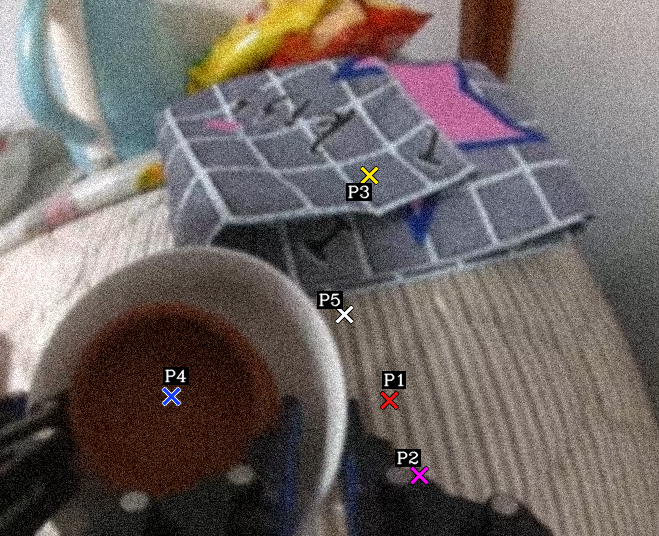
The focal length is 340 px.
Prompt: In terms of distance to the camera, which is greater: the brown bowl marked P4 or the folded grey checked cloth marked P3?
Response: folded grey checked cloth

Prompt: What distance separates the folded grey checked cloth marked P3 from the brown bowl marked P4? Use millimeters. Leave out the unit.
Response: 152

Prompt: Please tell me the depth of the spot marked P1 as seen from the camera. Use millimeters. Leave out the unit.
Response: 145

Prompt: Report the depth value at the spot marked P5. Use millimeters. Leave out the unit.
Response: 174

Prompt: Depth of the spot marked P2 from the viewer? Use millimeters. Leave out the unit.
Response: 70

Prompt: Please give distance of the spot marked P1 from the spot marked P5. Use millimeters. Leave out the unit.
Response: 50

